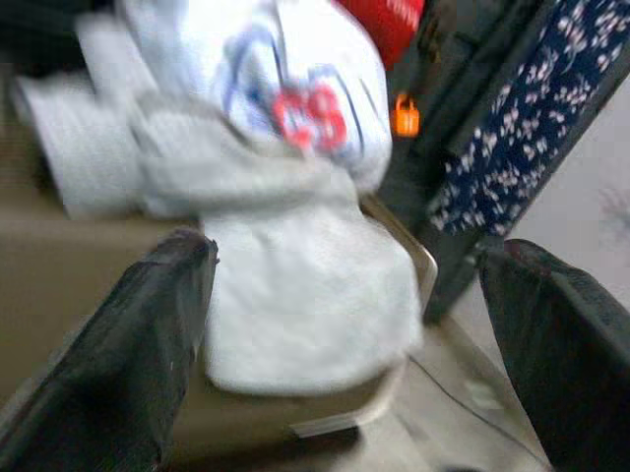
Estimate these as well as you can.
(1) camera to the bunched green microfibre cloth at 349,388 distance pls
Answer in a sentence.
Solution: I can't tell, because I don't see any bunched green microfibre cloth.
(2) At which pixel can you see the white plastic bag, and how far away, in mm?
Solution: 296,88, 372 mm
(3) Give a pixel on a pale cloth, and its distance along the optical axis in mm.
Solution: 306,296, 295 mm
